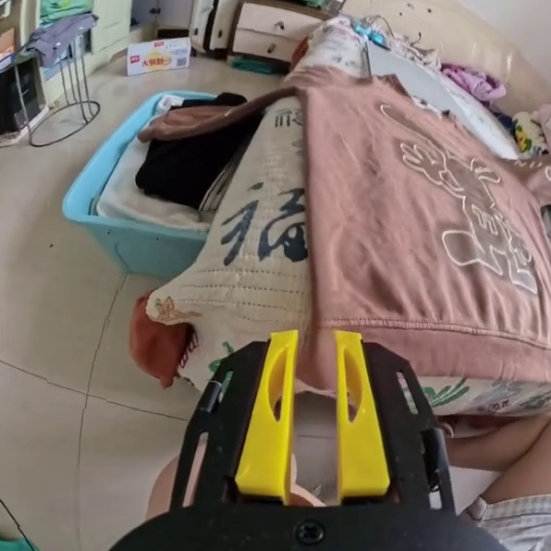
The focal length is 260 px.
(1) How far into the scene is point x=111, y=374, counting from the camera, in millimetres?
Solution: 673 millimetres
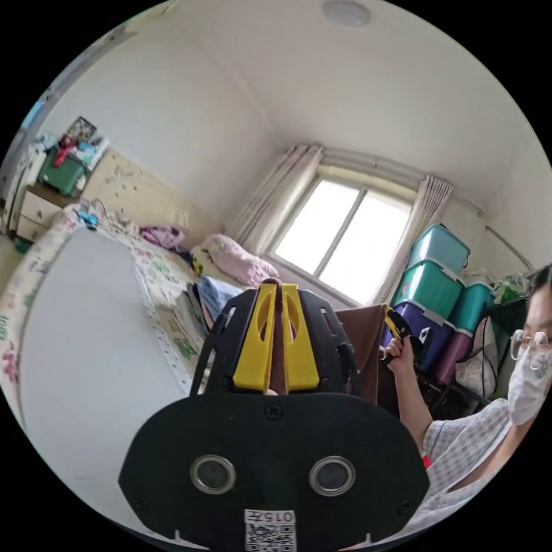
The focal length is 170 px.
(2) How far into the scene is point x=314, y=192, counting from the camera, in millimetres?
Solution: 2679 millimetres
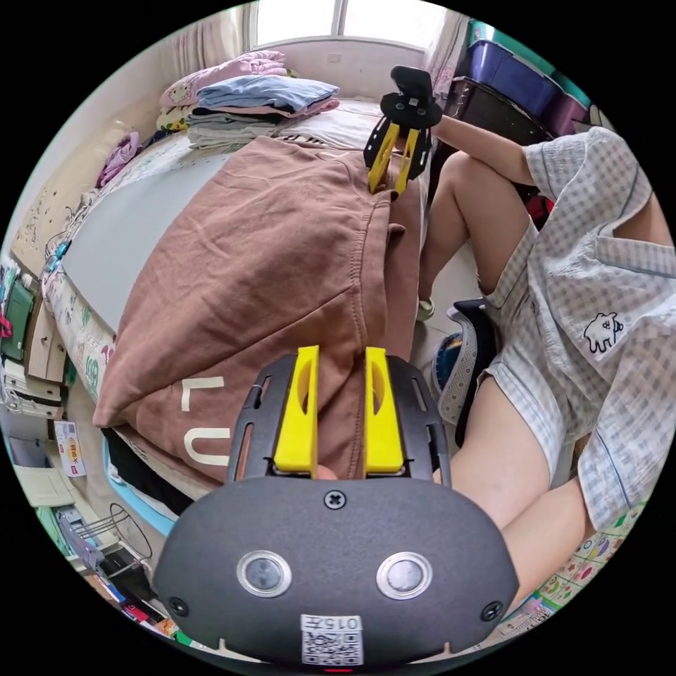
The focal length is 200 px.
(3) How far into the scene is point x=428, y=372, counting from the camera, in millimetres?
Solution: 836 millimetres
